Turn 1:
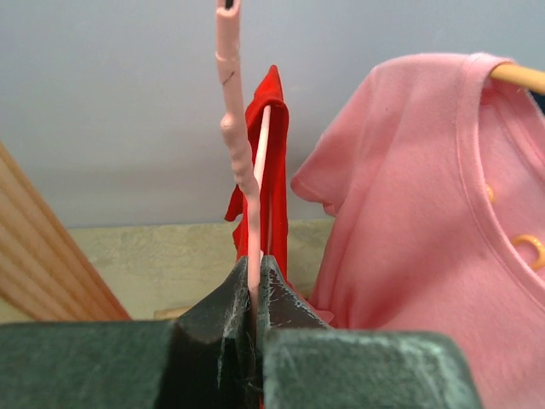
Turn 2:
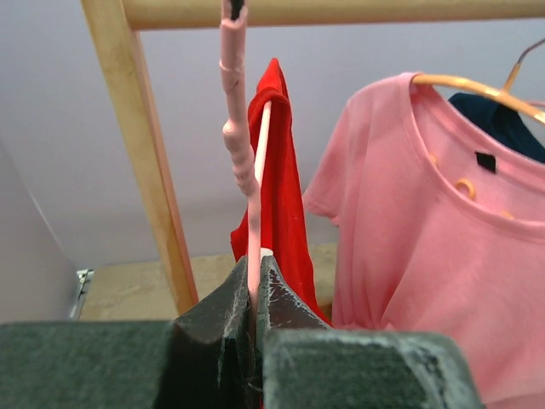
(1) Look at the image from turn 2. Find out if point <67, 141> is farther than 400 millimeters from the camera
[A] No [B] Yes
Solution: B
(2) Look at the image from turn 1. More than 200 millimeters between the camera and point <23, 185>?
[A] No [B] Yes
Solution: A
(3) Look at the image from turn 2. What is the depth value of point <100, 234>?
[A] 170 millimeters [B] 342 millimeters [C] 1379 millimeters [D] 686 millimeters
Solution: D
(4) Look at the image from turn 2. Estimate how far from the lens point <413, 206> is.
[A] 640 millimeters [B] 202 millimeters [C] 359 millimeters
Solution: C
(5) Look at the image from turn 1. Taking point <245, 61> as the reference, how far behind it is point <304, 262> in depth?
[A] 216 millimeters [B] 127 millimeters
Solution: A
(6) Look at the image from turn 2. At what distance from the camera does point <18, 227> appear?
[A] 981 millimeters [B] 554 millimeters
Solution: B
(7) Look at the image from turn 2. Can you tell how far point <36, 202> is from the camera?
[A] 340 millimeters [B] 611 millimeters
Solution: B
